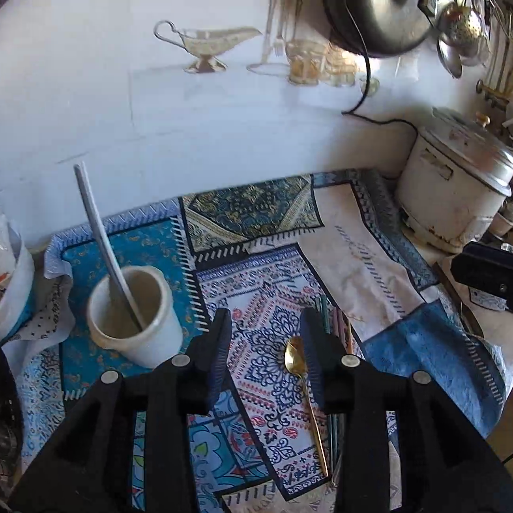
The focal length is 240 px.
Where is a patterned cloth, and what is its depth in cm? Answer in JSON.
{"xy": [223, 218], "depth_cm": 40.7}
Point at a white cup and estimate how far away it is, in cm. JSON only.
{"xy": [148, 348], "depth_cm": 20.3}
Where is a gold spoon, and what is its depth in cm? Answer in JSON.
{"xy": [293, 358], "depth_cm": 27.3}
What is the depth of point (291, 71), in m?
0.275
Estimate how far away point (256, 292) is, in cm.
33.7
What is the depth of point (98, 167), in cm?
26.7
